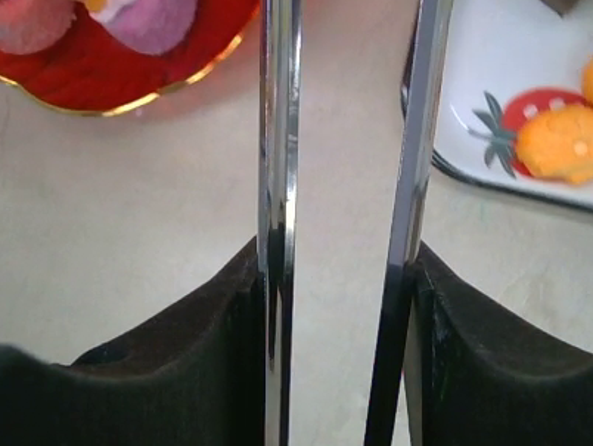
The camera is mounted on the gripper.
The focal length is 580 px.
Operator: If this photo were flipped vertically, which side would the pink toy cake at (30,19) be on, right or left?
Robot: Left.
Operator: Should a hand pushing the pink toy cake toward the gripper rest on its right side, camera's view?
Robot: No.
